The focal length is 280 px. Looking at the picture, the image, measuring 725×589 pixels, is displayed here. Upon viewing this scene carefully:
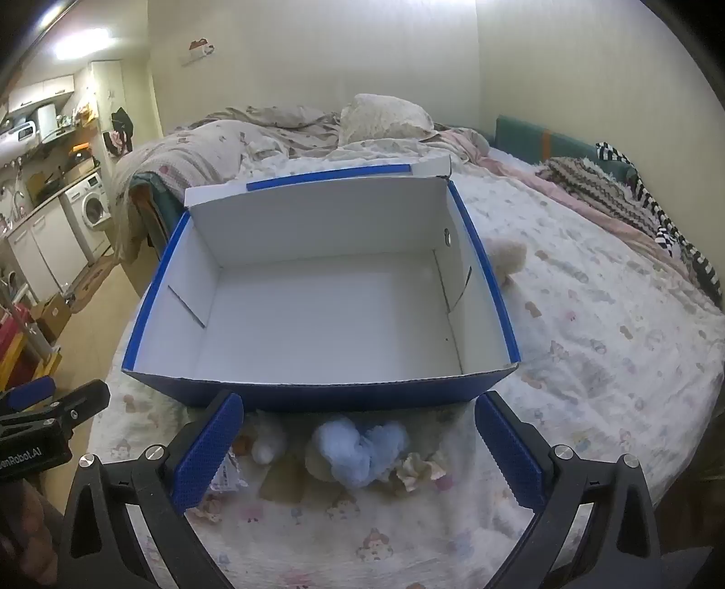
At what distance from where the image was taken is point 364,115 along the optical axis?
107.3 cm

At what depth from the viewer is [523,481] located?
5.9 centimetres

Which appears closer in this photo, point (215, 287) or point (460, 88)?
point (215, 287)

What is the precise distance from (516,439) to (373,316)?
270 mm

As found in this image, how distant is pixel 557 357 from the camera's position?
0.934ft

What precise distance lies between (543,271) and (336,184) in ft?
1.225

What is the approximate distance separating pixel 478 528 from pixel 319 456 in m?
0.154

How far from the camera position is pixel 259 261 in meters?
0.397

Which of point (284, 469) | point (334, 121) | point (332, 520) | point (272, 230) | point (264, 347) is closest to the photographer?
point (332, 520)

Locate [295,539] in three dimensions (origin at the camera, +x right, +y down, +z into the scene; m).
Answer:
(-0.057, 0.205, 0.163)

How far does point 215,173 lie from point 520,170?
3.534 ft

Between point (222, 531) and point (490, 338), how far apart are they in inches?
11.78

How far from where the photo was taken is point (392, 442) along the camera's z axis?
0.177 m

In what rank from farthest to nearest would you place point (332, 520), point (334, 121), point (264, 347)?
point (334, 121) > point (264, 347) > point (332, 520)

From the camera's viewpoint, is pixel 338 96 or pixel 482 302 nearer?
pixel 482 302

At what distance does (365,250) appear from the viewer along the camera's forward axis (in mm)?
390

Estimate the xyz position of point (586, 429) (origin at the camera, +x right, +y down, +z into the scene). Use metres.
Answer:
(0.249, 0.143, 0.207)

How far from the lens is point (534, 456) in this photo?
2.32 inches

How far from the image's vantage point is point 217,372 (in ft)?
0.981

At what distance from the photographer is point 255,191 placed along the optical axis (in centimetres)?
30.1

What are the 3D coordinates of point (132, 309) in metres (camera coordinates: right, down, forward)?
(-1.286, 0.058, 1.169)

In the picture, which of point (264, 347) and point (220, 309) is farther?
point (220, 309)

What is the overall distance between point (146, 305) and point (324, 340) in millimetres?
205
